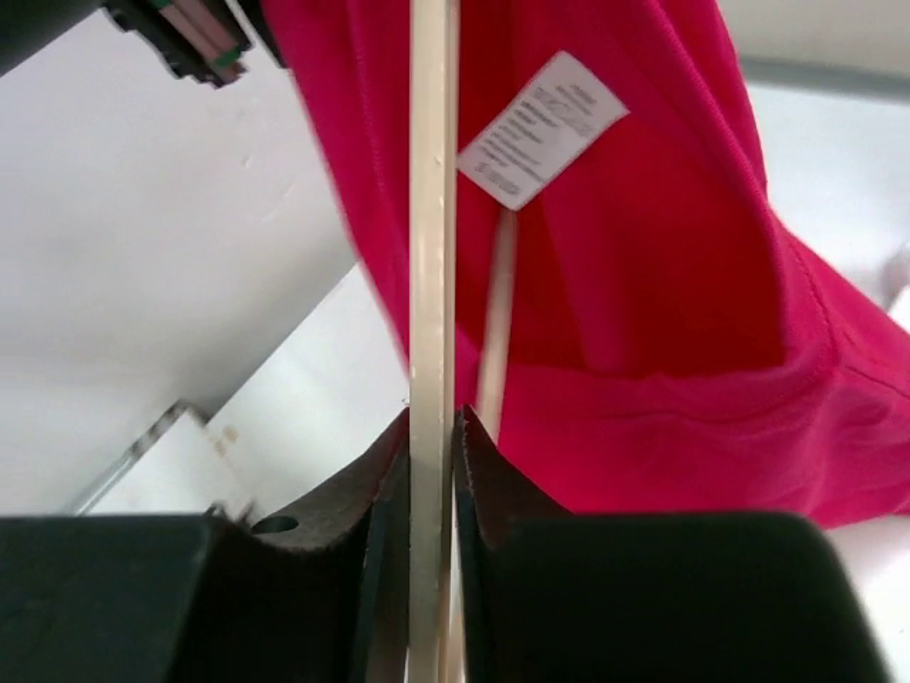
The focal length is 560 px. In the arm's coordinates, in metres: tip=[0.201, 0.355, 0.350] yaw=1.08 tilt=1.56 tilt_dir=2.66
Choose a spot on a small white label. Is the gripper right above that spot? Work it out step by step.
Small white label: at (560, 113)
Going straight down, the gripper lands at: (644, 646)
Gap right in the image ≈ 0.052 m (measured parallel to the ground, though from here the point appears left of the landing spot)
Gap up in the image ≈ 0.063 m
Image right, in the arm's axes = (cos(yaw), sin(yaw)) = (cos(1.08), sin(1.08)) = (0.471, 0.882)
Image up, in the arm's axes = (-sin(yaw), cos(yaw)) = (-0.882, 0.471)
Move = gap right × image right + gap up × image up = 0.052 × (0.471, 0.882) + 0.063 × (-0.882, 0.471) = (-0.031, 0.076) m
Target = tip + move = (0.201, 0.355) + (-0.031, 0.076) = (0.170, 0.431) m
Length of the move = √((-0.031)² + 0.076²) = 0.082 m
Lined up (within 0.02 m)? 0.082 ≥ 0.02, so no
